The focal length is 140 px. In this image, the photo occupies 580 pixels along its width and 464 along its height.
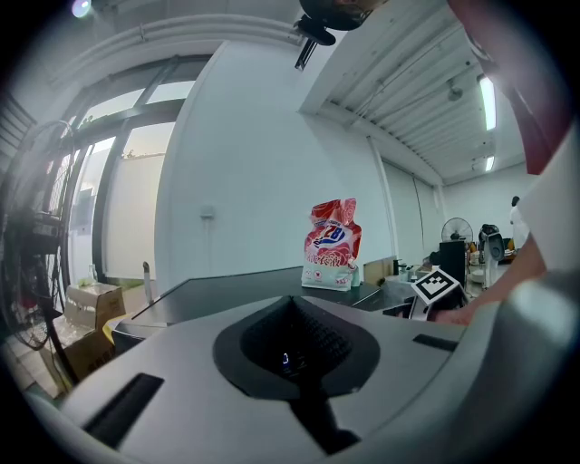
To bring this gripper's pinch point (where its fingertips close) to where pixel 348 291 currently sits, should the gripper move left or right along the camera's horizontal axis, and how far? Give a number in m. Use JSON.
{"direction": "right", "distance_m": 0.138}

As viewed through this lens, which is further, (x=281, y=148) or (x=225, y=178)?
(x=281, y=148)

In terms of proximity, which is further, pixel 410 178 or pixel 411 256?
pixel 410 178

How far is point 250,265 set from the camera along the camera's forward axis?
0.932 meters

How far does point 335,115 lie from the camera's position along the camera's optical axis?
138.7cm

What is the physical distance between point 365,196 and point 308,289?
150.7cm

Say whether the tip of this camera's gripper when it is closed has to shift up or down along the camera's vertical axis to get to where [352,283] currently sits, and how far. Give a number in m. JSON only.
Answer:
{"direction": "down", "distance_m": 0.088}

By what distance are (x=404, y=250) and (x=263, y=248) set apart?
7.754 feet

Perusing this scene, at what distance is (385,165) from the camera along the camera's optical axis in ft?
6.763

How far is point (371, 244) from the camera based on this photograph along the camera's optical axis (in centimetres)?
141.7

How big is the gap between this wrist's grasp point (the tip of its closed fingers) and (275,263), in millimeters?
916

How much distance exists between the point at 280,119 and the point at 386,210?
171.4 cm

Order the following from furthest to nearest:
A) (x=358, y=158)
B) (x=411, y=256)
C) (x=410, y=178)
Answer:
(x=410, y=178) > (x=411, y=256) > (x=358, y=158)

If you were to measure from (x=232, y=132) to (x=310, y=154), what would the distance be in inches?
29.34

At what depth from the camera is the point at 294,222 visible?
1094 mm

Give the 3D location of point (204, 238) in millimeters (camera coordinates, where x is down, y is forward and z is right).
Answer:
(53, 840, -580)

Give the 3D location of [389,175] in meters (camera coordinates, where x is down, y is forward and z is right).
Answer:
(-1.000, 2.056, 1.774)

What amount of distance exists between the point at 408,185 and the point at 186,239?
374.2cm

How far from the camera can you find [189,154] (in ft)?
2.763

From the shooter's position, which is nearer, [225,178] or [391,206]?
[225,178]

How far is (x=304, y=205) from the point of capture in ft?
3.746

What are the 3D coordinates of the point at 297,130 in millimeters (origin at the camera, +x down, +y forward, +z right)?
(-1039, 1225, 76)

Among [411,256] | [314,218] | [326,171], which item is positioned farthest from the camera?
[411,256]

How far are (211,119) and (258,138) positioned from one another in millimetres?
477

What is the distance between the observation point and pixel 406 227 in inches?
80.61

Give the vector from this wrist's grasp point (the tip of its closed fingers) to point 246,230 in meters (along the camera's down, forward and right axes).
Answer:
(-0.056, 0.841, -0.316)

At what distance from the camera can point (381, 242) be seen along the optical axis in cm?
150.0
